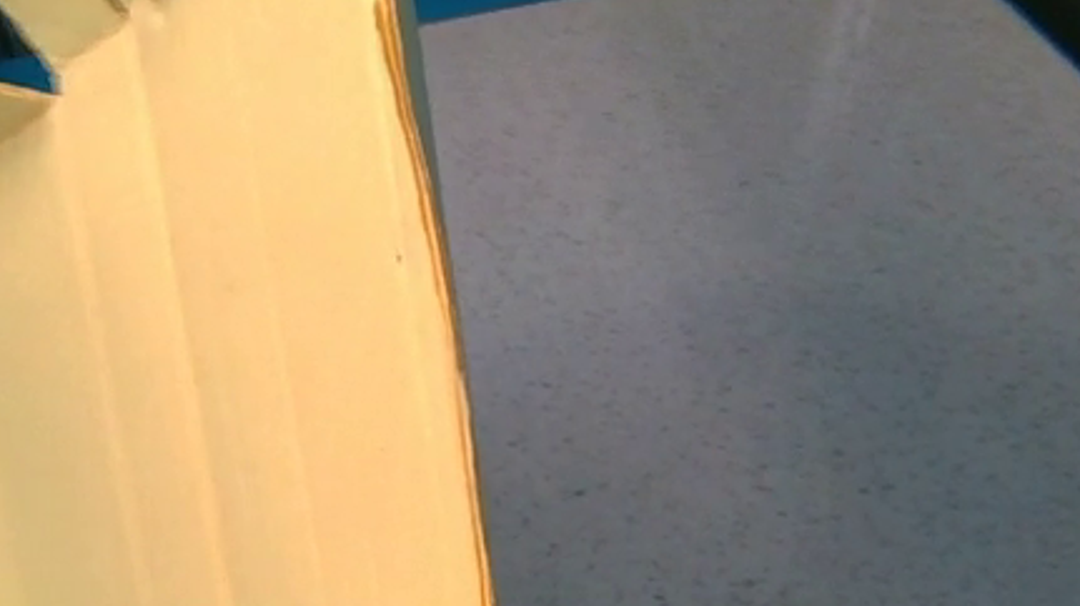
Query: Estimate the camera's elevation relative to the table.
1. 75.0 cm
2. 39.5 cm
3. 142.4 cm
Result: 2
